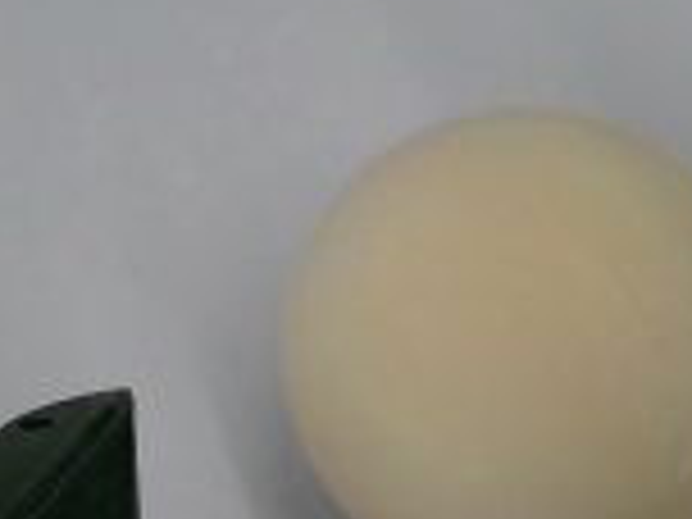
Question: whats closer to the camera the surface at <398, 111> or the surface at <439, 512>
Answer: The surface at <439, 512>

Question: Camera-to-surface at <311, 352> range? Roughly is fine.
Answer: 13 centimeters

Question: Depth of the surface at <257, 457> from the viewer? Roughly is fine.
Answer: 16 centimeters

